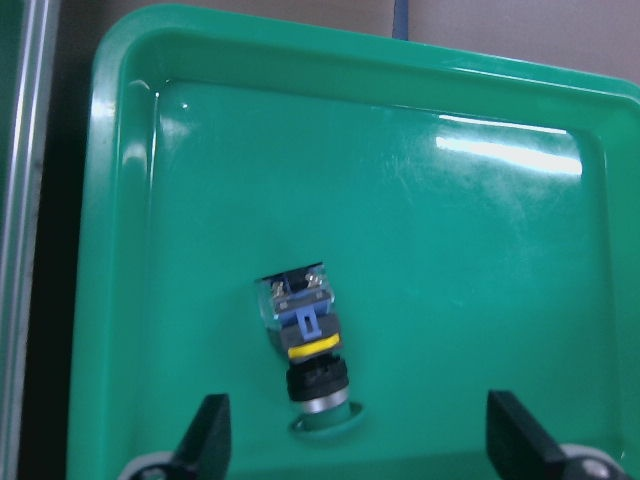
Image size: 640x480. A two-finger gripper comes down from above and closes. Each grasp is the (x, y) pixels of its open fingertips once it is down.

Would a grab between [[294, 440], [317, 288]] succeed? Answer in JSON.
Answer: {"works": false, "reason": "finger_hits_object"}

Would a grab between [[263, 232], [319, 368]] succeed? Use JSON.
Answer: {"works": false, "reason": "finger_hits_object"}

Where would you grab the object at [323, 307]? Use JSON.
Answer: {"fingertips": [[255, 364], [349, 327]]}

